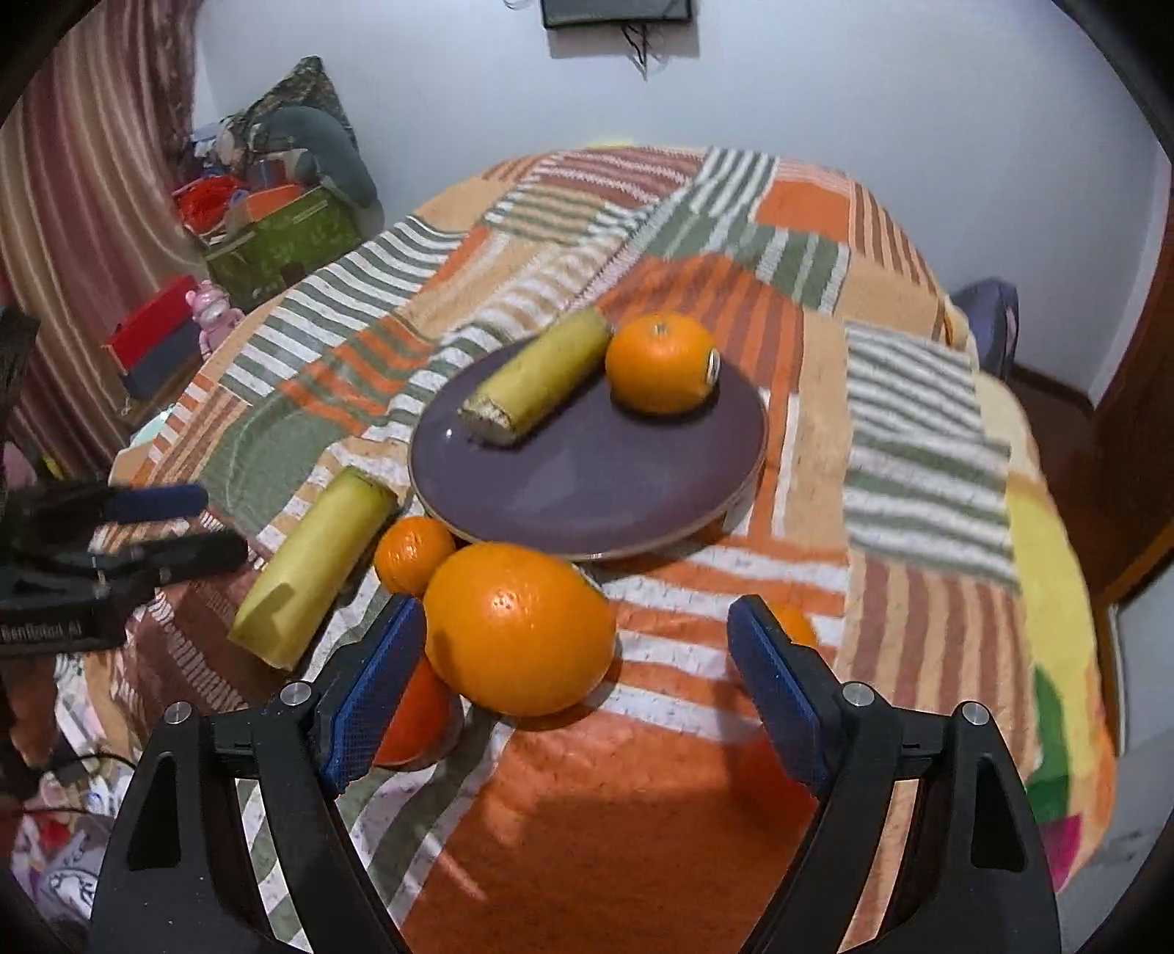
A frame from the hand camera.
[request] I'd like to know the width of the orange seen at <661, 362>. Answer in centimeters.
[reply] 6.3 centimeters
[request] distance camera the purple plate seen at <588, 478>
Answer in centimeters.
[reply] 22.7 centimeters
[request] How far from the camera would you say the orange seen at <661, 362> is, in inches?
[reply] 8.9 inches
